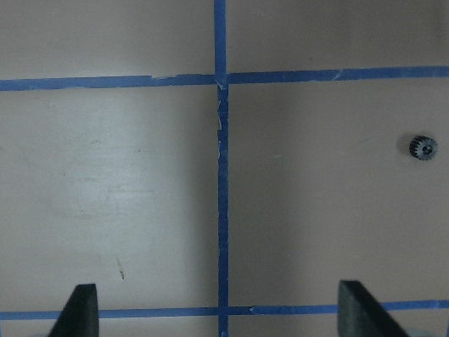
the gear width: 2.5 centimetres
